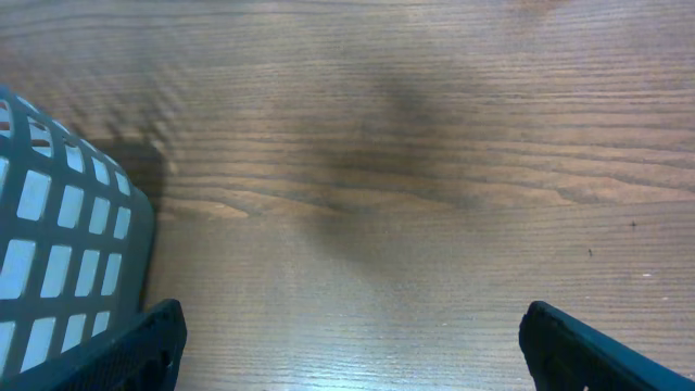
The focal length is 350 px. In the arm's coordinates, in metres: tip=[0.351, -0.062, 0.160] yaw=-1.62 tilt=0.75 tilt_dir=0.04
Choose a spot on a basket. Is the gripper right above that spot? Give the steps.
Basket: pixel (76, 212)
Spot straight below the gripper: (365, 309)
Error right in the image ≈ -0.156 m
Error up in the image ≈ 0.049 m
Image right, in the arm's axes = (cos(yaw), sin(yaw)) = (cos(-1.62), sin(-1.62)) = (-0.049, -0.999)
Image up, in the arm's axes = (-sin(yaw), cos(yaw)) = (0.999, -0.049)
Move = error right * image right + error up * image up = -0.156 * (-0.049, -0.999) + 0.049 * (0.999, -0.049) = (0.057, 0.153) m
Goal = tip + move = (0.351, -0.062) + (0.057, 0.153) = (0.408, 0.091) m
Distance to move = sqrt(0.057^2 + 0.153^2) = 0.163 m
Lined up (within 0.02 m)? 0.163 >= 0.02, so no
